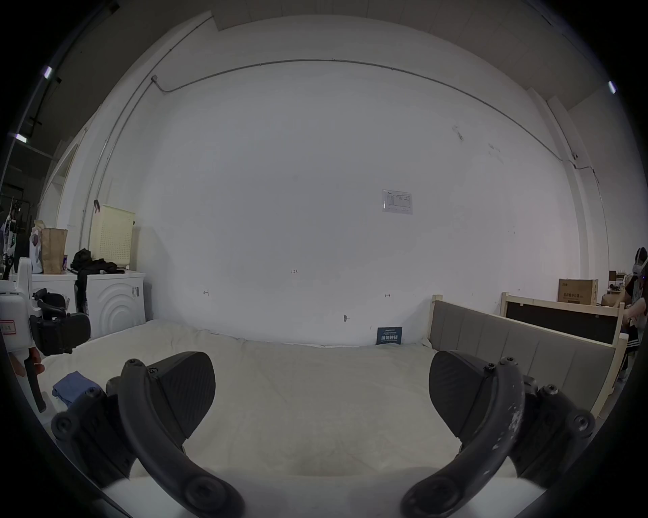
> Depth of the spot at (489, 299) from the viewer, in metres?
1.2
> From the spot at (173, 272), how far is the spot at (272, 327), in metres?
0.9
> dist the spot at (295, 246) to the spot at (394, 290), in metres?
0.7
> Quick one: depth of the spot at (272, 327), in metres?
1.2
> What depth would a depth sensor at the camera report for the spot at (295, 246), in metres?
1.2
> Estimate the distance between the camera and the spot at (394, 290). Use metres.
1.2
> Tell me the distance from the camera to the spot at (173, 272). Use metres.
1.2
